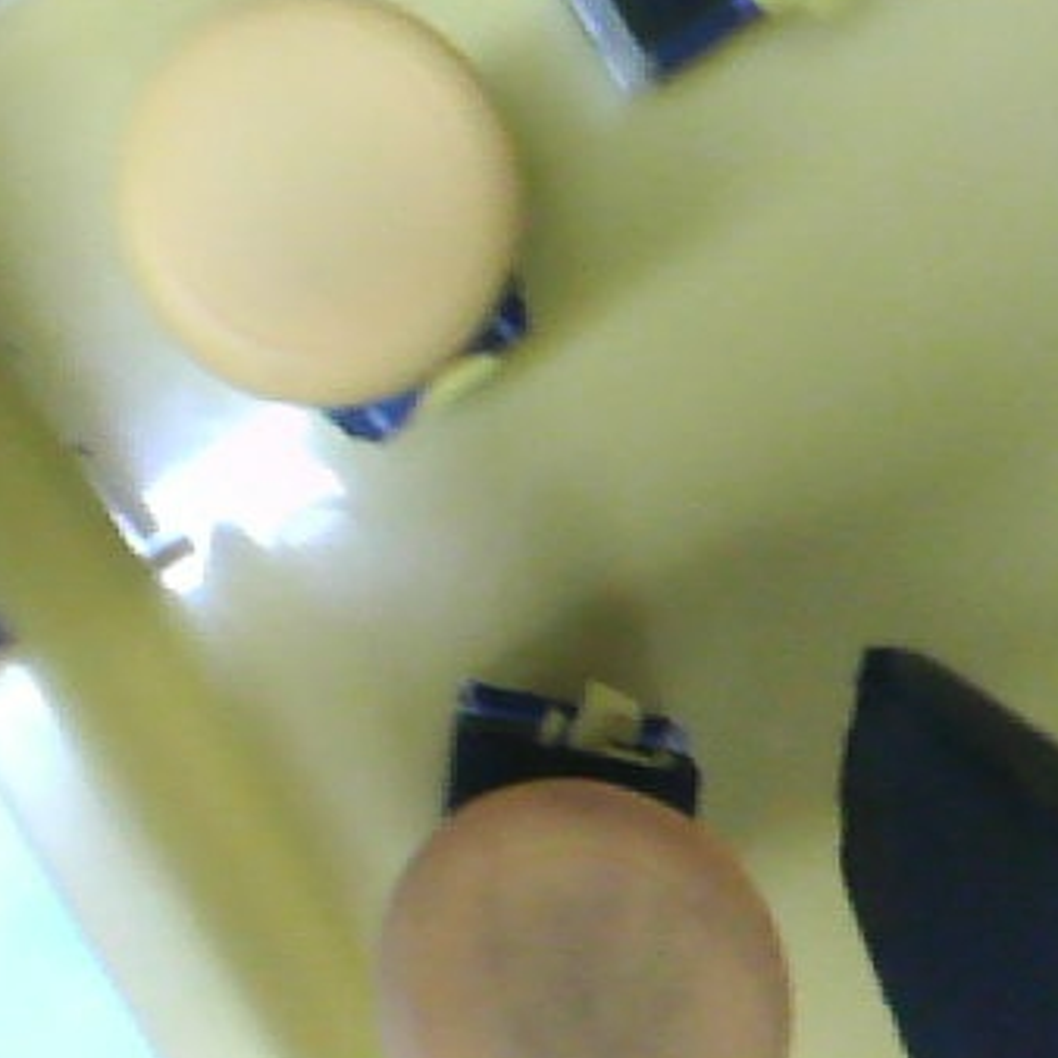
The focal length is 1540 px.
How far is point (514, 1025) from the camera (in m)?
0.141
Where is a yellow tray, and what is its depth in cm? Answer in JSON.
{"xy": [934, 305], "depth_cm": 21.2}
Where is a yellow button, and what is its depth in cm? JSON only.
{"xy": [320, 205], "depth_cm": 14.2}
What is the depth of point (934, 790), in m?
0.101
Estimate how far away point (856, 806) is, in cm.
11.5
